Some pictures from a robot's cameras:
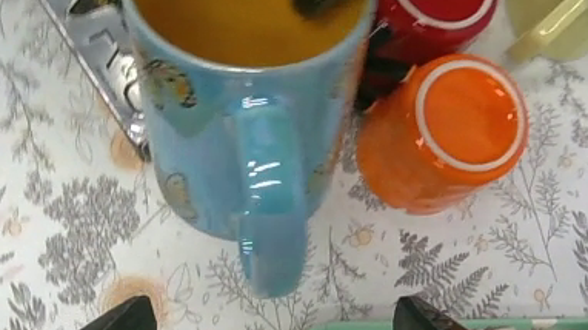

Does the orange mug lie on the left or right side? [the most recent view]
Right
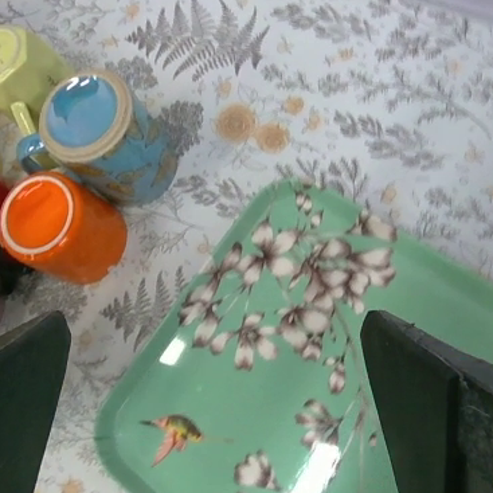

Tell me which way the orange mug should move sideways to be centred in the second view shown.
Right
